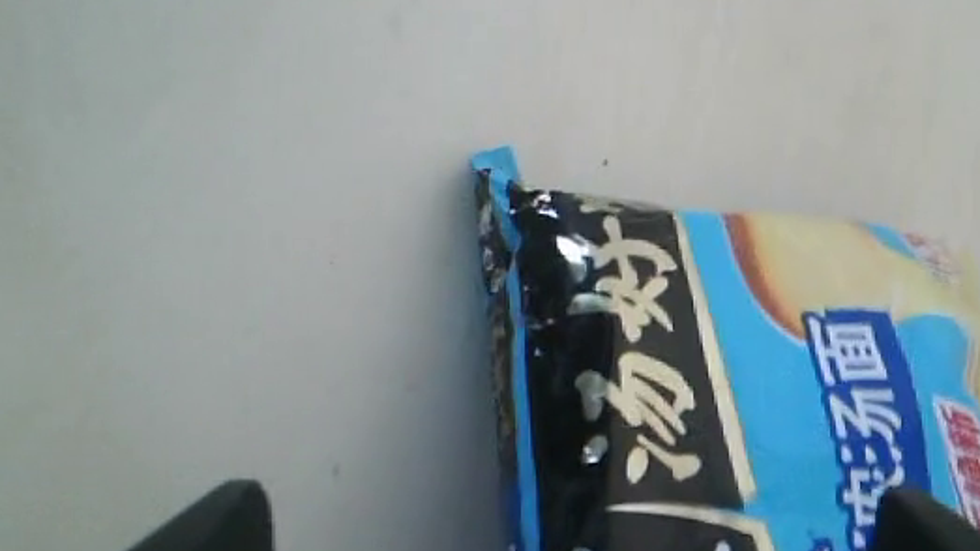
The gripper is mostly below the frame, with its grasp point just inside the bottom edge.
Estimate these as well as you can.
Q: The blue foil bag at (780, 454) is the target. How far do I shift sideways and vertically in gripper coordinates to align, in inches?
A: 1.6 inches to the right; 0.9 inches down.
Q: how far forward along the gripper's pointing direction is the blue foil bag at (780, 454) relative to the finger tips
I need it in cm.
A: 6.2 centimeters.
